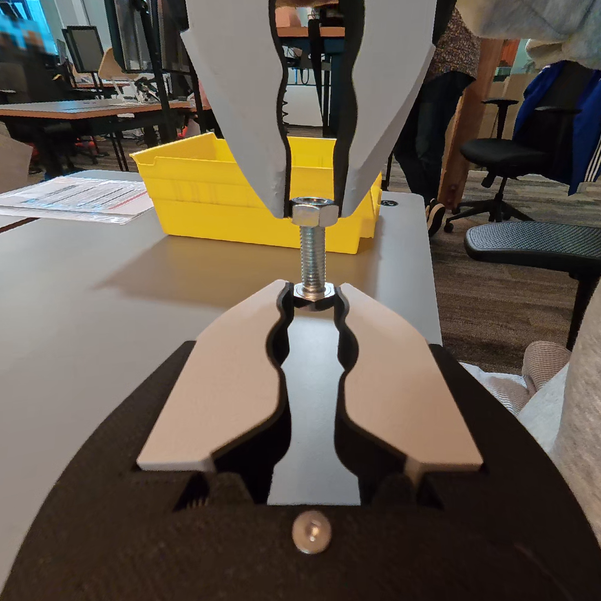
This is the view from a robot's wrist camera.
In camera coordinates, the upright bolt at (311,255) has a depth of 0.12 m.
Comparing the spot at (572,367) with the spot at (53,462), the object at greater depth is the spot at (53,462).
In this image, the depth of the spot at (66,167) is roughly 3.07 m.
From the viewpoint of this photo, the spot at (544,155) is 1.83 m away.
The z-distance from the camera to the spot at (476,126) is 2.35 m.
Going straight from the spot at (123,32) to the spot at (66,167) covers 2.71 m.
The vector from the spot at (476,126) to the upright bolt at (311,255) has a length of 2.86 m.
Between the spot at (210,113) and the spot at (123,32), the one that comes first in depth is the spot at (123,32).
